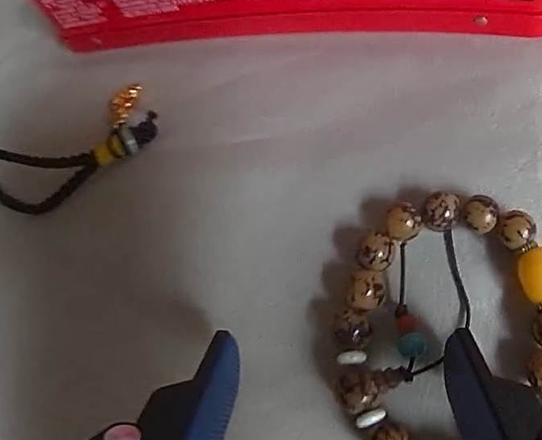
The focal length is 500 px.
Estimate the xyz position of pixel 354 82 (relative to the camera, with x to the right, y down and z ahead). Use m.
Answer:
(0.030, -0.050, 0.173)

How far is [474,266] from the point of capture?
13.2 centimetres

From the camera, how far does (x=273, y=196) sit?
16.3cm

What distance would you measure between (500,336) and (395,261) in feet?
0.122

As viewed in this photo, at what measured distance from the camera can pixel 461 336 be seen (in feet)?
0.339

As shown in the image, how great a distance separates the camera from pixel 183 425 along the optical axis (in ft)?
0.276

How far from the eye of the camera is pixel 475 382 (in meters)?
0.088

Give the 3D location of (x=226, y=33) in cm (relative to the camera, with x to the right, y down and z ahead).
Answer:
(-2.1, -8.1, 20.6)

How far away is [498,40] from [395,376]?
126 mm

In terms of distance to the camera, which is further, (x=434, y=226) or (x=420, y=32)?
(x=420, y=32)

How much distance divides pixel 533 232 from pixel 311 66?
104 millimetres

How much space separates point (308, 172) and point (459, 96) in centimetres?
5.8

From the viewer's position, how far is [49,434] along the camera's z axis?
0.155m

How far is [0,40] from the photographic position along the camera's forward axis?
292 mm

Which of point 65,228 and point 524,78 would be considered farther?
point 65,228

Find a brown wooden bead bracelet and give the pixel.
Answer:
(389, 317)

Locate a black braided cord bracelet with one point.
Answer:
(40, 165)

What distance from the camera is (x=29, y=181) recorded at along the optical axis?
0.211 metres

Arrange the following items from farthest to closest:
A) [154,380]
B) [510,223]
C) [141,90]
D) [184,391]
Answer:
[141,90], [154,380], [510,223], [184,391]
